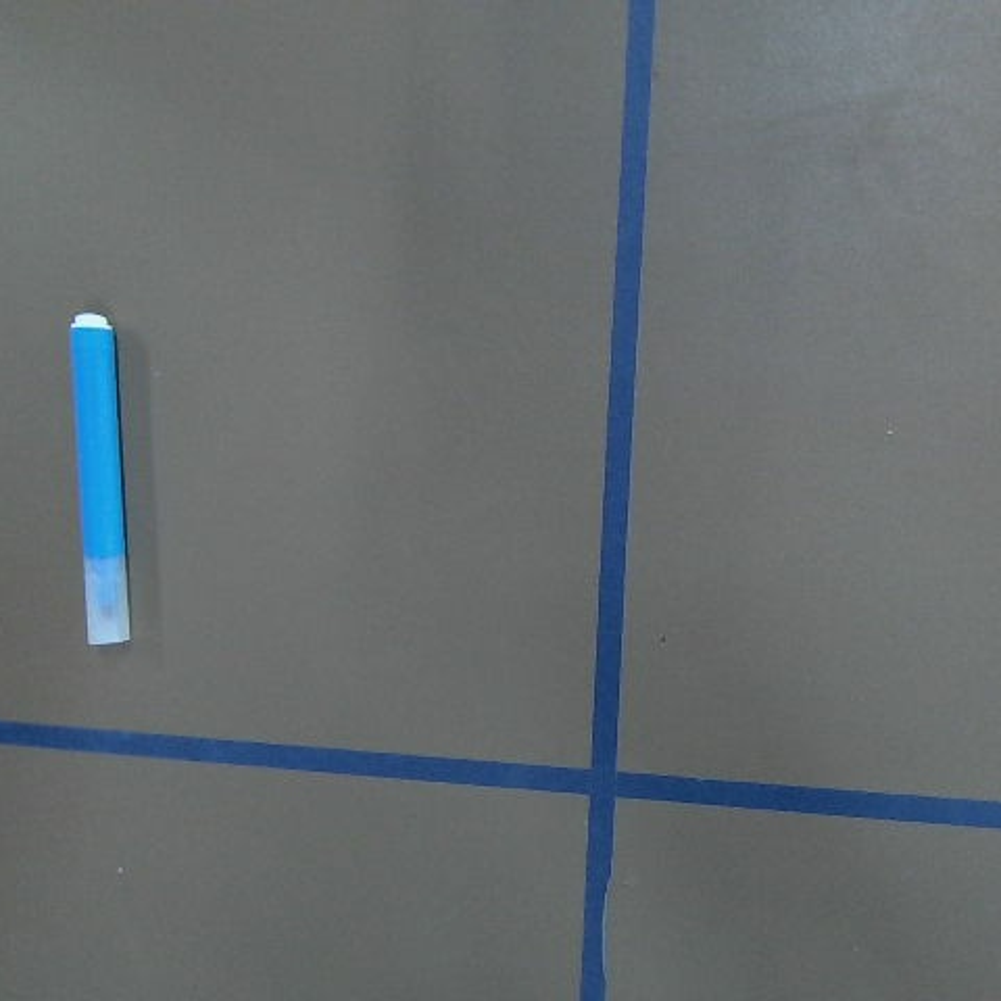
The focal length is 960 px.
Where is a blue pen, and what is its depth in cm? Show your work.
Location: (90, 332)
Edge pixels: (91, 313), (108, 642)
Size in the image = √((108 − 91)² + (642 − 313)²) = 329 px
Actual size ≈ 13.4 cm
Distance from the camera = focal length × actual size ÷ size in the image = 960 × 13.4 ÷ 329 = 39.1 cm
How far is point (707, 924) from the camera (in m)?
0.371
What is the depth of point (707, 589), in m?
0.367
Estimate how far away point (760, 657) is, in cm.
36.5
